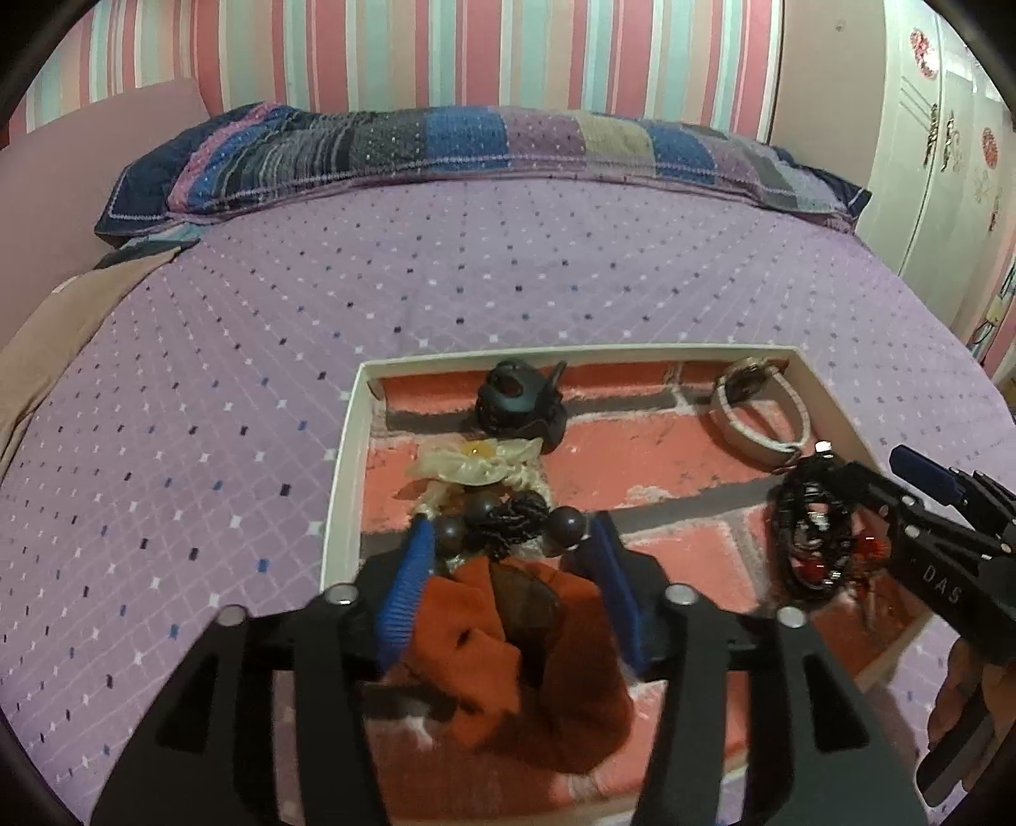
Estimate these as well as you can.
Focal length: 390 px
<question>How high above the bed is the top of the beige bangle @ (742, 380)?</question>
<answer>roughly 1.5 inches</answer>
